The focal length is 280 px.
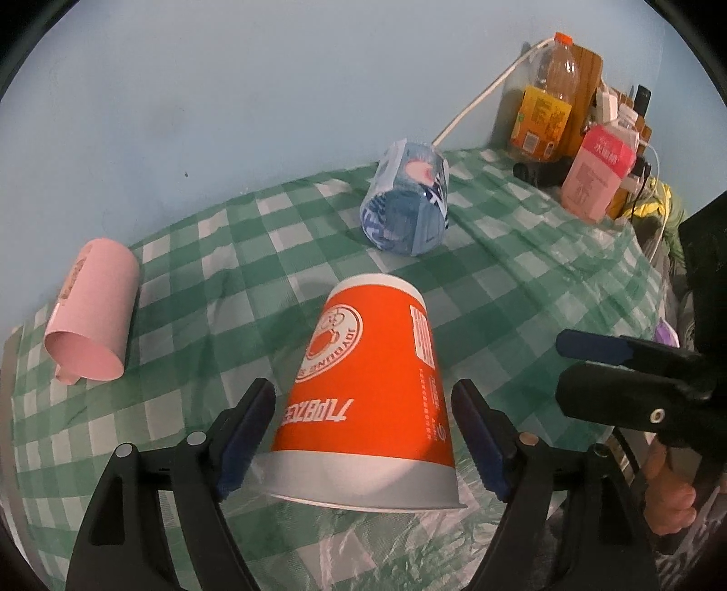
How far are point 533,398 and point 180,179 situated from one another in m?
0.380

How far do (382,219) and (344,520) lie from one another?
209 millimetres

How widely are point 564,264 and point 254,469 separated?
33.4 centimetres

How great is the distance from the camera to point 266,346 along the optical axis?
180 mm

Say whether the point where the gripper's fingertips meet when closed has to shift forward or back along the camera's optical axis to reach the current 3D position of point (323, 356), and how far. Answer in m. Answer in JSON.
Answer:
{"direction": "back", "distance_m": 0.024}

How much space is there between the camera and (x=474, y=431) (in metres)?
0.083

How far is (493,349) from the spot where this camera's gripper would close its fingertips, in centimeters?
11.2

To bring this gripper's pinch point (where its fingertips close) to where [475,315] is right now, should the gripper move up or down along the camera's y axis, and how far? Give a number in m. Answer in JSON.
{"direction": "up", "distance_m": 0.027}

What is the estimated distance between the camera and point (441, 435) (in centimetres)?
8.5

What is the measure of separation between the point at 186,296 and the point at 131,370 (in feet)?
0.261

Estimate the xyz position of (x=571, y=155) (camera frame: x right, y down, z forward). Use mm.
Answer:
(376, -269, 336)

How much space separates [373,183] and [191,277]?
6.92 inches

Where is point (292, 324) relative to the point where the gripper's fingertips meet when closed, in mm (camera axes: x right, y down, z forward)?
(-48, -22, 61)

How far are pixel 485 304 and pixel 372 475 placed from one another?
18.0 centimetres

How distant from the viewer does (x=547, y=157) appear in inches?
13.58

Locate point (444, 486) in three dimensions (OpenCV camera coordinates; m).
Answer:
(0.025, 0.055, 0.069)

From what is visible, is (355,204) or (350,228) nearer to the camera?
(350,228)

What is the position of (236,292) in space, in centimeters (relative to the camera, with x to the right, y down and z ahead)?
(-9.8, -1.0, 20.4)

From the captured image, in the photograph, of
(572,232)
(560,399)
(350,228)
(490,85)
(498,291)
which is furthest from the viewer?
(490,85)

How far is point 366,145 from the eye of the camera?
0.316 meters

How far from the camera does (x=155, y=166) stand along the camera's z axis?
0.199 m

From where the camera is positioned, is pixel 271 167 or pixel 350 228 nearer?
pixel 350 228

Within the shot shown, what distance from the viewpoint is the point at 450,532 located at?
0.116 metres

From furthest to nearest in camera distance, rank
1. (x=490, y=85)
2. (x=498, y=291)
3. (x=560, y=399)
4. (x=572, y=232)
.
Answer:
(x=490, y=85) → (x=572, y=232) → (x=498, y=291) → (x=560, y=399)

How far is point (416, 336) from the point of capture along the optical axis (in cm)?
11.6

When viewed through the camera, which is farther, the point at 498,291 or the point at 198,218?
the point at 198,218

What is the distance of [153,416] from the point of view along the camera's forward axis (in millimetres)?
141
